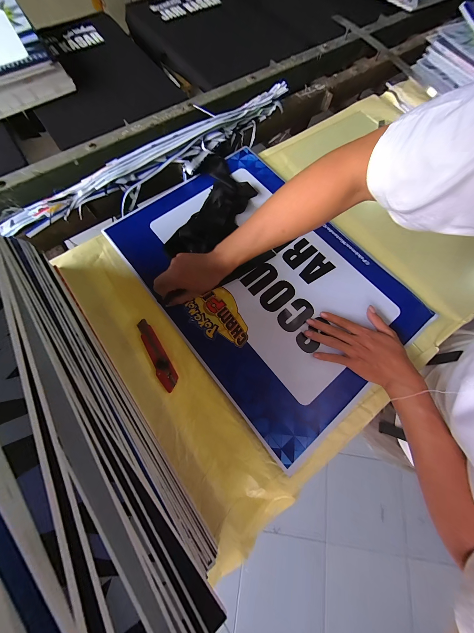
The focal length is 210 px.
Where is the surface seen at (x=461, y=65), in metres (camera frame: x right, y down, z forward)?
(0.656, -0.732, 0.623)

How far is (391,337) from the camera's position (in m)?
0.39

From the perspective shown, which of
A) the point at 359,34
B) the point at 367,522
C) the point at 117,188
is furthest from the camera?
the point at 367,522

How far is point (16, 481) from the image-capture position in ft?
0.45

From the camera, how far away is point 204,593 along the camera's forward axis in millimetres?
213

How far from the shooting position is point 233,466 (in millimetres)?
354

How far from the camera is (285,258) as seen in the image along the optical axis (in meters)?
0.47

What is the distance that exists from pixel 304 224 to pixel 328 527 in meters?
1.46

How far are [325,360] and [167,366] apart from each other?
29.7 centimetres

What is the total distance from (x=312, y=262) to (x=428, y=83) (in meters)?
0.77

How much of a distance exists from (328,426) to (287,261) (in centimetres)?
33.1

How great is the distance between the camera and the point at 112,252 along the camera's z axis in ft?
1.55

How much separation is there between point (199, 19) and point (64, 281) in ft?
3.68

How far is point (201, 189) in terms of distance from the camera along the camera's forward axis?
52.6cm

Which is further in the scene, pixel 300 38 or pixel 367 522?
pixel 367 522

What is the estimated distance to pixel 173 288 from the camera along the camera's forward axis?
1.268ft

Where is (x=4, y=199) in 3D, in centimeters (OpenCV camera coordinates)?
(-52.1, -26.3, 47.8)

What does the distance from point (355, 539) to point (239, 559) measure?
118.8 cm

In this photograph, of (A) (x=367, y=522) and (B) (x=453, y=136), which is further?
(A) (x=367, y=522)

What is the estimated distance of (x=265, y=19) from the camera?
2.627ft

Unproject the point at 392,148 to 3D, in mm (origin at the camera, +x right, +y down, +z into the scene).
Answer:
(162, -175, 223)

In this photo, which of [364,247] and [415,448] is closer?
[415,448]

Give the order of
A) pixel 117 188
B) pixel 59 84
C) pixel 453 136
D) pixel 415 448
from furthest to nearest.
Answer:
1. pixel 59 84
2. pixel 117 188
3. pixel 415 448
4. pixel 453 136
